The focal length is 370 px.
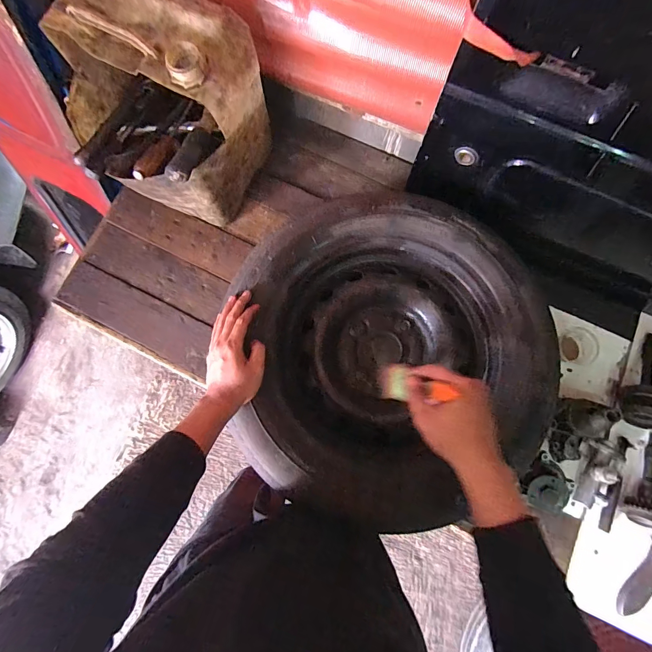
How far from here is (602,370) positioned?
731 millimetres

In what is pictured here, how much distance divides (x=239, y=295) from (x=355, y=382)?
0.778 ft

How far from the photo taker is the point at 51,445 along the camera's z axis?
4.579 feet

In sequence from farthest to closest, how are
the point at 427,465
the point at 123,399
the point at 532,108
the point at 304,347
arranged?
the point at 123,399, the point at 304,347, the point at 427,465, the point at 532,108

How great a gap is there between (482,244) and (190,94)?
19.65 inches

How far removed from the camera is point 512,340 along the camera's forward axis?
0.58m

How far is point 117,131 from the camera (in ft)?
2.07

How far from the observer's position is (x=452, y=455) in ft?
1.36

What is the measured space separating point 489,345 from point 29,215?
1719mm

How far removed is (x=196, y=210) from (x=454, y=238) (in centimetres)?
48.0

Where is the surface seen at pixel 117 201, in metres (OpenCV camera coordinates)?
(-0.452, -0.273, 0.802)

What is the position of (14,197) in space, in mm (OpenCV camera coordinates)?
(-1028, -425, 1214)

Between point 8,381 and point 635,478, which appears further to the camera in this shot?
point 8,381

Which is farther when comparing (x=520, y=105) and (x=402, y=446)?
(x=402, y=446)

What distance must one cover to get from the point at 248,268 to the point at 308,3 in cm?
40.0

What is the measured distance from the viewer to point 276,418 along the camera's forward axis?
566mm

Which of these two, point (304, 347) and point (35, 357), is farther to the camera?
point (35, 357)

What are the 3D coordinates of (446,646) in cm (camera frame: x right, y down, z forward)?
(37.2, 98.9, 118.3)

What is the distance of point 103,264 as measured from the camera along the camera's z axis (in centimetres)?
75.9

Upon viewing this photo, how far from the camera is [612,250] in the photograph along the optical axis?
787mm

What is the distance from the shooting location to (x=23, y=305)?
137.9cm

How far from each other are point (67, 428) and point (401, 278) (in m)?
1.40

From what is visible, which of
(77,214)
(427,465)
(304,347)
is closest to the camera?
(427,465)
